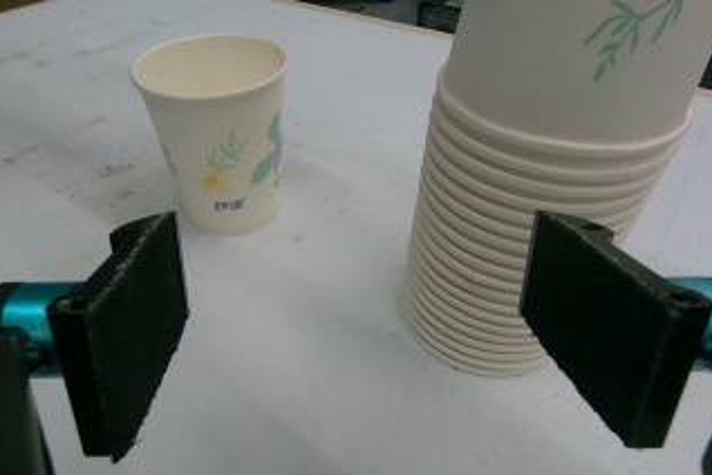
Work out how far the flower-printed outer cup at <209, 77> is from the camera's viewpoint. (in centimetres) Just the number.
25.1
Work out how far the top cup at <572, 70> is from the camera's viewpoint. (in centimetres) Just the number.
11.4
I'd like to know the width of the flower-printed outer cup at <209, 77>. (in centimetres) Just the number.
5.6
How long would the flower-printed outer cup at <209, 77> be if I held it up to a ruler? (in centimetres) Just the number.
9.7
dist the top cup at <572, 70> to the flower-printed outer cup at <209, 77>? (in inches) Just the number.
7.3
